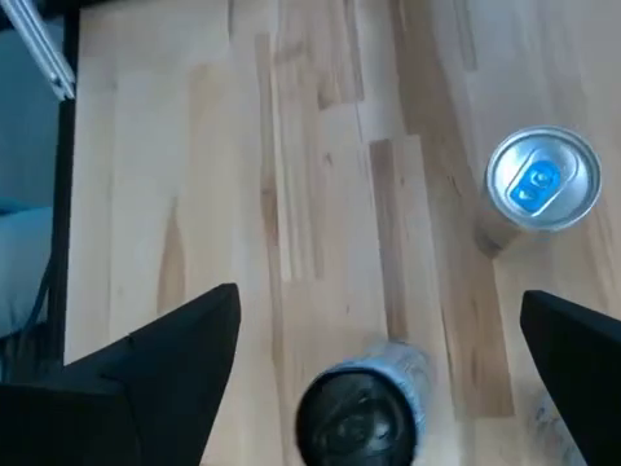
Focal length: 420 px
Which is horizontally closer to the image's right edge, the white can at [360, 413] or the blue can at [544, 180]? the blue can
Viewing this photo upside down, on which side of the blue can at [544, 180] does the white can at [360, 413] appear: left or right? right
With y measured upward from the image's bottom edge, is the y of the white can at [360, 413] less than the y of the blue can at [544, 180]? yes
